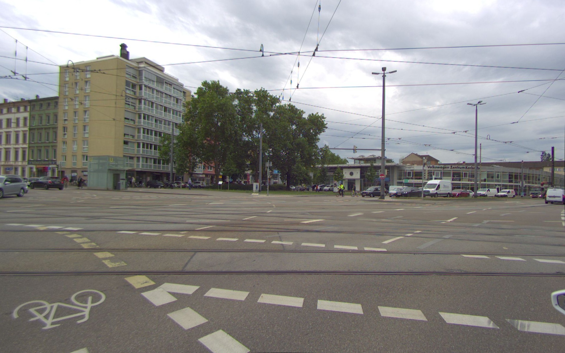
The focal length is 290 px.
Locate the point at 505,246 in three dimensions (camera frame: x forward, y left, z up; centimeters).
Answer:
(668, -510, -151)

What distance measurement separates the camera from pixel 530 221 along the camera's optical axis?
478 inches

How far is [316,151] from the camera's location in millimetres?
62692

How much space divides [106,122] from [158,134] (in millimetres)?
8917

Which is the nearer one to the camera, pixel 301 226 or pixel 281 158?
pixel 301 226

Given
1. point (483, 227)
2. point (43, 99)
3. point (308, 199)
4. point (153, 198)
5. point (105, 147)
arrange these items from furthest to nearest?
point (43, 99) → point (105, 147) → point (308, 199) → point (153, 198) → point (483, 227)

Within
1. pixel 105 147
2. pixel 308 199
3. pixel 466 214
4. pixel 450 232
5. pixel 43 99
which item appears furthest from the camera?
pixel 43 99

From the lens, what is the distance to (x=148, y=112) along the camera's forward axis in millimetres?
57659

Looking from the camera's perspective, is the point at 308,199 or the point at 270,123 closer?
the point at 308,199

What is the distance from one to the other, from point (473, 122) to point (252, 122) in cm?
3614

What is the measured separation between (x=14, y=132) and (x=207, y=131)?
44007 millimetres

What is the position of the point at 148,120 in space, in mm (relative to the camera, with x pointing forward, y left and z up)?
(57601, 27115, 11049)

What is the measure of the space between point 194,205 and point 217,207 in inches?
62.3

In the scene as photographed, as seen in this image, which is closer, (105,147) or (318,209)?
(318,209)

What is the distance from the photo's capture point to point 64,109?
186 feet

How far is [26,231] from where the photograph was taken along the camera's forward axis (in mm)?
6921

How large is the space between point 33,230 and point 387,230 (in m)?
9.34

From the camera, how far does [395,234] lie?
25.9 ft

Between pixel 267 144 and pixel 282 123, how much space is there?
7.10 metres

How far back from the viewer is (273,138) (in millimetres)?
54964

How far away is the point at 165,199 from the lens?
19.0 m

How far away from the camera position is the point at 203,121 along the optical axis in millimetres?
48565

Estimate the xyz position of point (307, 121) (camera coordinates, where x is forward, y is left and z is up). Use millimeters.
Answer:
(63098, -5072, 11964)
